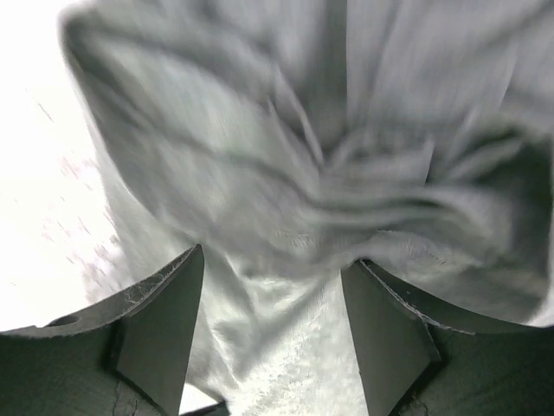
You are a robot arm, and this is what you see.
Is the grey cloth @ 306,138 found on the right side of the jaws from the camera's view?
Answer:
yes
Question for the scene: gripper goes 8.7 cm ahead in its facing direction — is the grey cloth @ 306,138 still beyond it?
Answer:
no
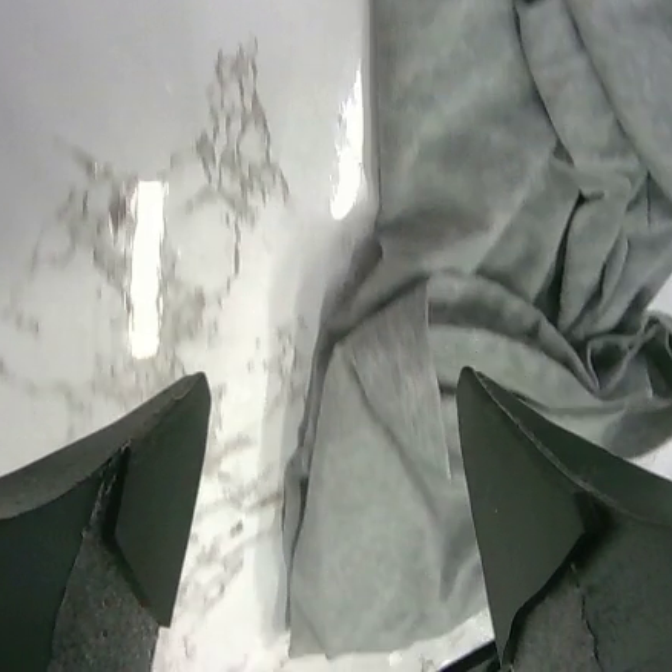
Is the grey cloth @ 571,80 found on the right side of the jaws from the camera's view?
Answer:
yes
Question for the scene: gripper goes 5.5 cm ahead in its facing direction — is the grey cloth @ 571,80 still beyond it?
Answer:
yes
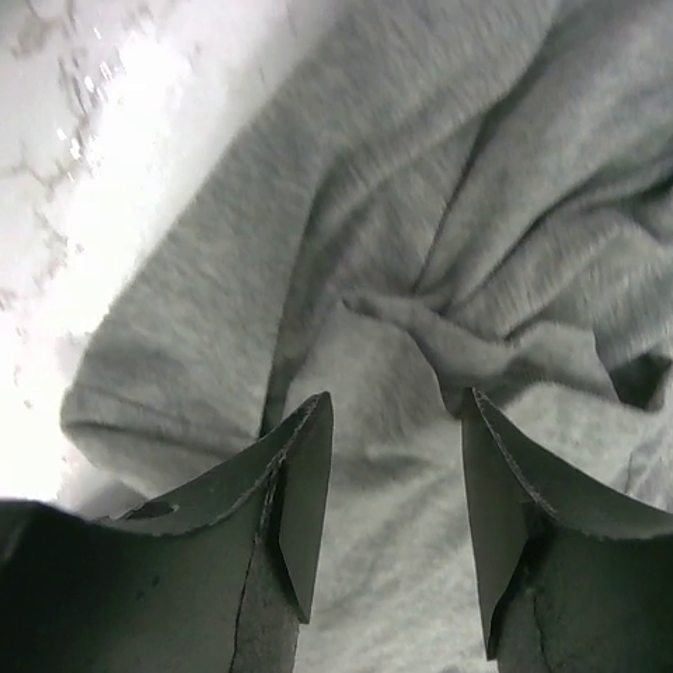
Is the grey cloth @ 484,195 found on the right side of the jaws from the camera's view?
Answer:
yes
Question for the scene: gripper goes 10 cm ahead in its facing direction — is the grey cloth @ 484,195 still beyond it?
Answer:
no
